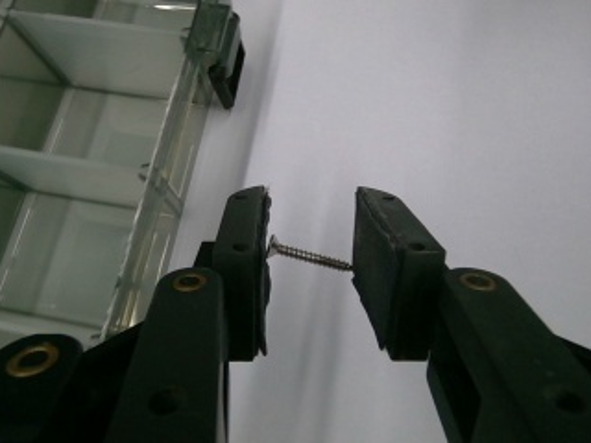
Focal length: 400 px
The depth at the point at (x=183, y=192) is 15.0 cm.
The point at (x=300, y=384) appears at a camera distance of 13.4 cm.
For the point at (x=144, y=224) versus the point at (x=577, y=133), the deeper object is the point at (x=577, y=133).
The camera is separated from the point at (x=287, y=21) by 17.8 cm.
Relative to the camera, the point at (x=466, y=403) sits at a depth of 6.5 cm.
